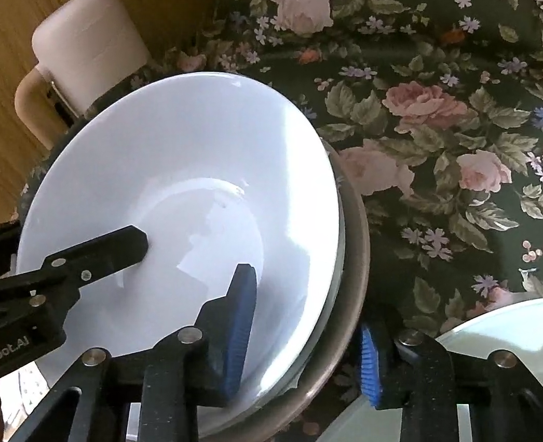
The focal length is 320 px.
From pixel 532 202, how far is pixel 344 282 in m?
0.14

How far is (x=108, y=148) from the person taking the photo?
0.15 meters

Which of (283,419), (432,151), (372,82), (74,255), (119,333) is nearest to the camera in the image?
(283,419)

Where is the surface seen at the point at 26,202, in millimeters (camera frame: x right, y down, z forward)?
(-197, -10, 202)

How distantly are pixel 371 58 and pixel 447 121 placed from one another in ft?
0.29

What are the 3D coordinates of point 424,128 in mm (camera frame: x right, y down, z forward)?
(100, -60, 186)

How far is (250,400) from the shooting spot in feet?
0.24

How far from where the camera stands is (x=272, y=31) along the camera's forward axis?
24.1 centimetres

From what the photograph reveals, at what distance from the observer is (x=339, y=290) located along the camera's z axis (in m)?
0.09

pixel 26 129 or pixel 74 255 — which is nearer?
pixel 74 255

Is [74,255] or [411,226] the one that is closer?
[74,255]

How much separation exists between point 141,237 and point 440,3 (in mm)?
238

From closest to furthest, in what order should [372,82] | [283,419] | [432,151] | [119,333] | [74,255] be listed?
[283,419]
[74,255]
[119,333]
[432,151]
[372,82]

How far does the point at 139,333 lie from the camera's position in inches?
5.53

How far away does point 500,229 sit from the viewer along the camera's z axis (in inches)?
5.54

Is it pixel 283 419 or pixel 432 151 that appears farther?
pixel 432 151

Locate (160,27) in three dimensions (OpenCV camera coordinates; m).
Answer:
(-0.117, -0.192, 0.268)

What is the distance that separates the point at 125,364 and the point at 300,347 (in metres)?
0.05

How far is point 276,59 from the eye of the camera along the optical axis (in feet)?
0.86

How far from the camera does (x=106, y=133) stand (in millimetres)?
143

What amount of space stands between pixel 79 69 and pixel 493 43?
1.020 ft

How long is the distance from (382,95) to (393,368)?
19.6 centimetres

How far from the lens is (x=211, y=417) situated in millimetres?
74
